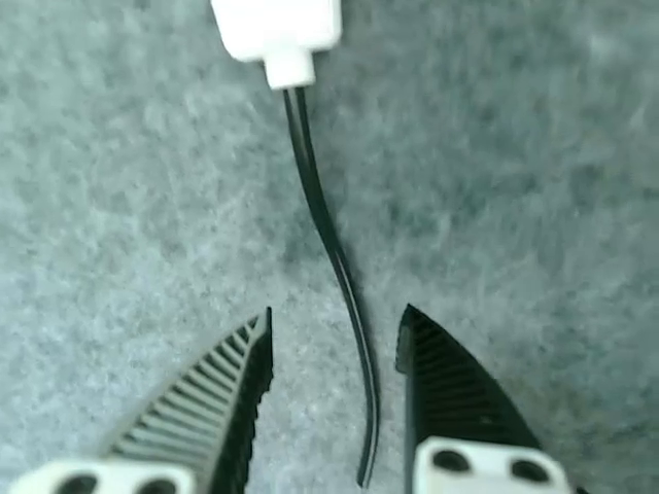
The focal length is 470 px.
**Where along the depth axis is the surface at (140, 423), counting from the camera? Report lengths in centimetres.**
Approx. 8.6 cm

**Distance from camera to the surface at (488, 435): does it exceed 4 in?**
No

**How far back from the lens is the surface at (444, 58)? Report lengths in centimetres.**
Approx. 10.3 cm

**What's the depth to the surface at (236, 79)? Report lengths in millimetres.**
Approx. 107 mm

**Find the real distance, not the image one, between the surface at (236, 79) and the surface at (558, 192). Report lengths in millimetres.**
Approx. 83 mm

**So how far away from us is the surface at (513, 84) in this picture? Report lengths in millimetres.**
Approx. 106 mm

